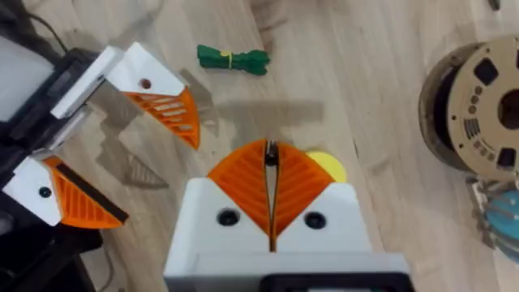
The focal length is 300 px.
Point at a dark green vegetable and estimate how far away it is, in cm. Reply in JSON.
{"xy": [233, 59], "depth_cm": 40.6}
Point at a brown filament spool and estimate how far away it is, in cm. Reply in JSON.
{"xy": [478, 96], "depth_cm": 40.2}
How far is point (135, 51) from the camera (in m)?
0.24
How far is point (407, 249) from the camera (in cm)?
49.4
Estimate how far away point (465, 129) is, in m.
0.41
